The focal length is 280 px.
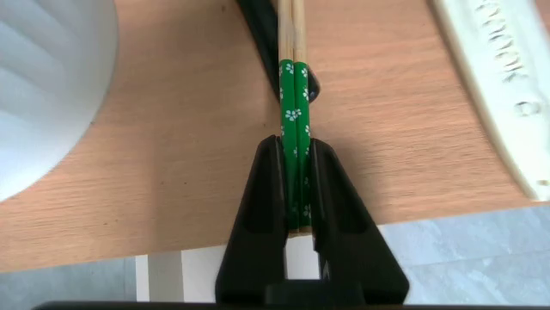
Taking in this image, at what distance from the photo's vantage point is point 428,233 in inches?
31.98

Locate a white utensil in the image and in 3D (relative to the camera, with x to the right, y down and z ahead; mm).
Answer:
(490, 77), at (98, -34, 126)

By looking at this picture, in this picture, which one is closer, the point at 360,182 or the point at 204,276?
the point at 360,182

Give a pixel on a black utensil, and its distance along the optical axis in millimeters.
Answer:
[257,34], 138 millimeters

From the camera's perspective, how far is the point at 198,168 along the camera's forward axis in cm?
13.0

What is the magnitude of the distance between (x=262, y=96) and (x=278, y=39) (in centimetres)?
2.8

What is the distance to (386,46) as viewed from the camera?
14.1 cm

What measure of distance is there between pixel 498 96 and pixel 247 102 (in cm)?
11.4

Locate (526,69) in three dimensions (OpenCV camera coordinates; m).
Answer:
(0.115, -0.038, 0.127)

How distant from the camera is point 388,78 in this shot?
137mm

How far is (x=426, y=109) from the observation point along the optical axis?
5.23 inches

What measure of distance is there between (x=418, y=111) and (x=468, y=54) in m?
0.03

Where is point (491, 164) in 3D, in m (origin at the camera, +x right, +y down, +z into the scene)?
(0.099, 0.005, 0.126)

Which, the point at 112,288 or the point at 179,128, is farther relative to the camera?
the point at 112,288

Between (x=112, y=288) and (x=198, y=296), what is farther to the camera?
(x=112, y=288)

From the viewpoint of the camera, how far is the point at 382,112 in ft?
0.44

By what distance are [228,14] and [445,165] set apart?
12.9 cm

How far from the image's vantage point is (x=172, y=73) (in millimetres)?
139

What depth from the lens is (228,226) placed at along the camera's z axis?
129 mm
